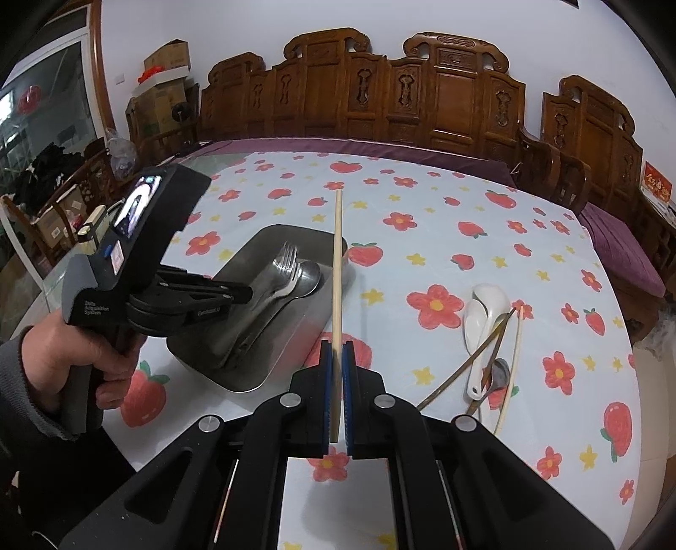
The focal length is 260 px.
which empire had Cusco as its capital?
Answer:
the Inca Empire
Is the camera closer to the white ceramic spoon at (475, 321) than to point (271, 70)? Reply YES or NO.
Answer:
YES.
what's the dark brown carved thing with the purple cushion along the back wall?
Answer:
a wooden bench or sofa
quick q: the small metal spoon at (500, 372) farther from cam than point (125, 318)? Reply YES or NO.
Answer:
YES.
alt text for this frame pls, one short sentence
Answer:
A gripper works at a table set with utensils while a person's hand holds a second device on the left.
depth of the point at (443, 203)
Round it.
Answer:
0.46 m.
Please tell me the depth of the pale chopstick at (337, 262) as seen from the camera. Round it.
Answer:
0.16 m.
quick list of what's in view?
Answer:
Metal tray, fork, spoons, chopsticks, patterned tablecloth, carved wooden seating, cardboard boxes, and a handheld black gripper.
